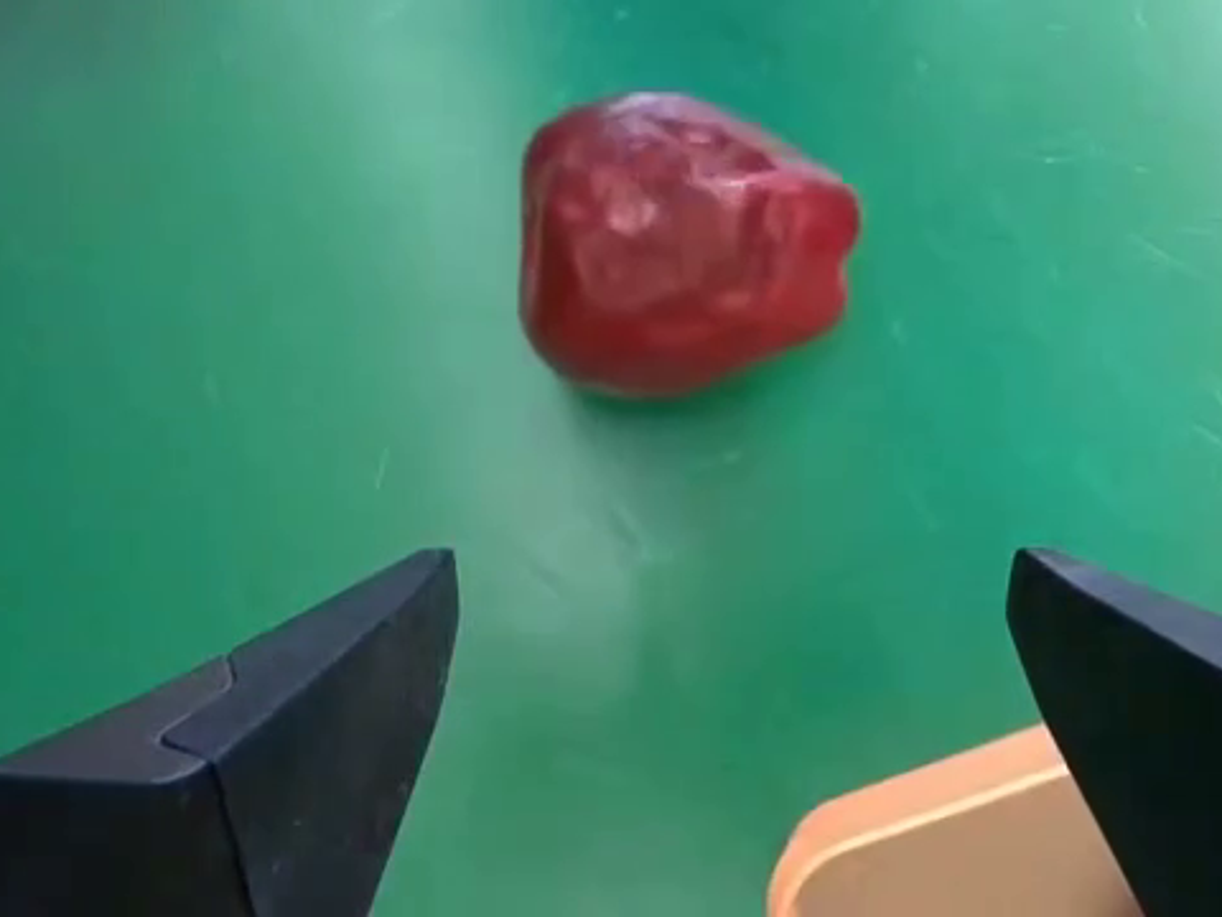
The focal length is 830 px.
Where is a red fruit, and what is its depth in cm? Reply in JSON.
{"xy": [688, 225], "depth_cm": 18.5}
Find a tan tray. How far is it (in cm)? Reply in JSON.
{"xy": [966, 839], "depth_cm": 21.7}
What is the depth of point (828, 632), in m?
0.23
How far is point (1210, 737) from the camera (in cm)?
7.3
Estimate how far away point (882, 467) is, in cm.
24.2
